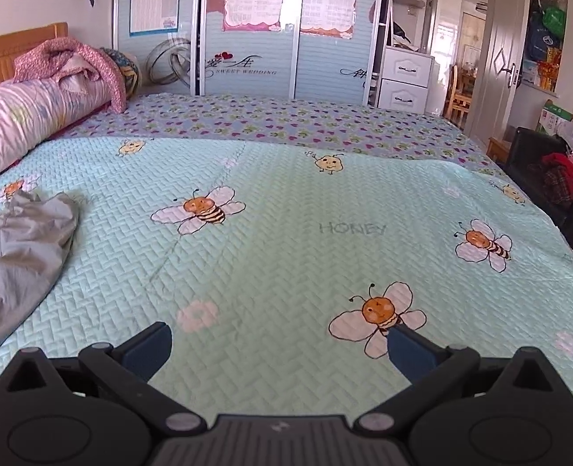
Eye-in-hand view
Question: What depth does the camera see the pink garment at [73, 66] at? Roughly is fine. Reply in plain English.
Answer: About 98cm.

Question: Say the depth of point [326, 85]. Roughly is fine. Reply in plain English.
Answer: Depth: 227cm.

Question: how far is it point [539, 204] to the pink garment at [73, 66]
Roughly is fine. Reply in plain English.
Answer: They're about 210cm apart.

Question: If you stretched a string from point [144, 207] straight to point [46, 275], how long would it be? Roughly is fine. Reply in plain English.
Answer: I'd say 25cm.

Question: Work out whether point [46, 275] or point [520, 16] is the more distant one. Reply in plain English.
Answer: That's point [520, 16].

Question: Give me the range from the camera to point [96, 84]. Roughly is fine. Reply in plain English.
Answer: Roughly 113cm.

